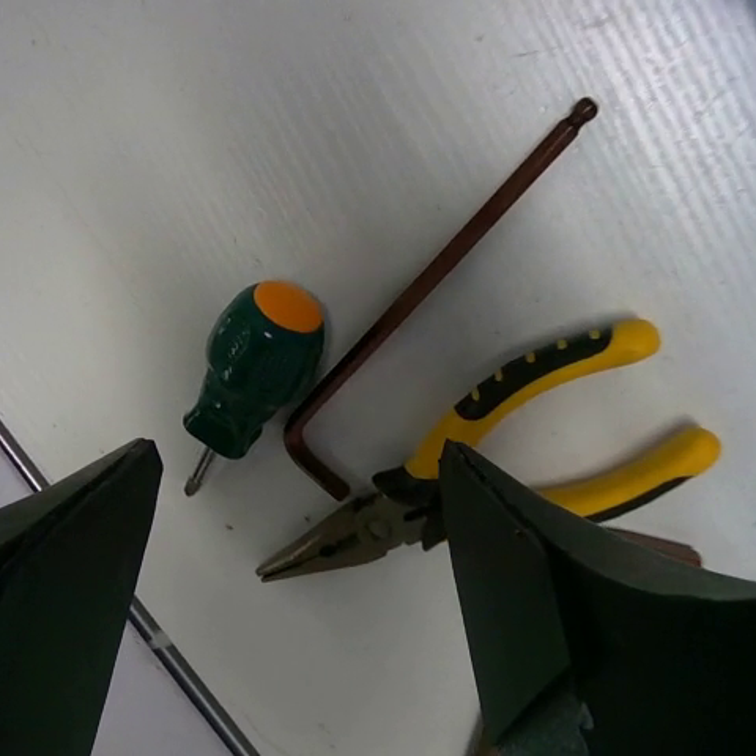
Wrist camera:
If you average the pixel positions of the copper-brown hex key at (561, 137) and the pliers at (399, 512), is the result to the left or right of the copper-brown hex key at (561, 137)?
Left

Tap the copper-brown hex key at (561, 137) on its side nearest the pliers at (399, 512). Does it scoot right or left as the camera sees it?
Right

